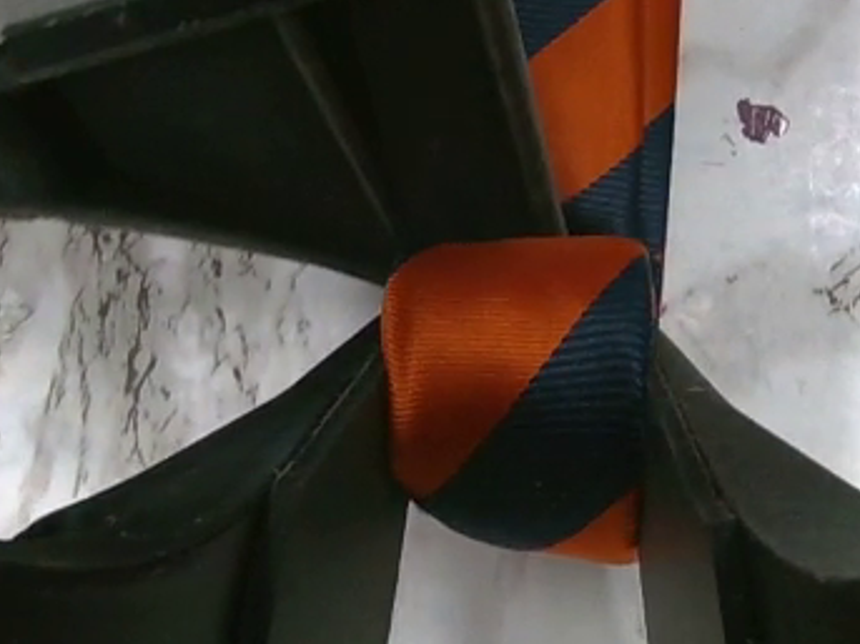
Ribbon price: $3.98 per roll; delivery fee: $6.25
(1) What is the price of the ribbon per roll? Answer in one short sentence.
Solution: The ribbon costs $3.98 per roll.
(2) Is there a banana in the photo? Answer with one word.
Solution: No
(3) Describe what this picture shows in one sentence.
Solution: A close-up of dark gripper fingers around a folded or looped piece of orange and navy striped ribbed fabric, above a white marbled surface with dark veins.
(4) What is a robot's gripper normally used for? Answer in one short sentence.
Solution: It is used to grasp, hold and move objects.
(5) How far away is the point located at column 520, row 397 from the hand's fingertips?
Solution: Roughly 2.2 centimetres
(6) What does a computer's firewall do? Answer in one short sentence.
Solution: It monitors network traffic and blocks connections that aren't allowed.
